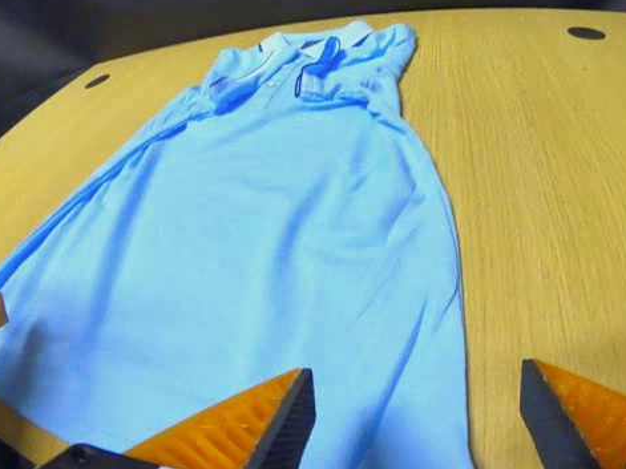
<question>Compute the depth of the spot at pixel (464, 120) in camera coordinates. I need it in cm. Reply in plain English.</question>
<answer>Close to 33.5 cm.</answer>
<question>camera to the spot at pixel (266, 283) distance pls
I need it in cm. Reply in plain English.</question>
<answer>26.1 cm.</answer>
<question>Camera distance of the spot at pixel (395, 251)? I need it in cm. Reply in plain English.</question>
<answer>It's about 25.3 cm away.</answer>
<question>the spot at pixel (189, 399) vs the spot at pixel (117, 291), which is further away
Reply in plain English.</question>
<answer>The spot at pixel (117, 291) is further.</answer>
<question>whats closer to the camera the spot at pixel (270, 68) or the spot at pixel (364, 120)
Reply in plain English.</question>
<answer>The closer one is the spot at pixel (364, 120).</answer>
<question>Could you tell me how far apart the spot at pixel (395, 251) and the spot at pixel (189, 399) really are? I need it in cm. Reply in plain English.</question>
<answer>Best guess: 15.8 cm.</answer>
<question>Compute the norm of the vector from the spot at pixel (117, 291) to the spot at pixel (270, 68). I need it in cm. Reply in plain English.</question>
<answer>Somewhere around 34.8 cm.</answer>
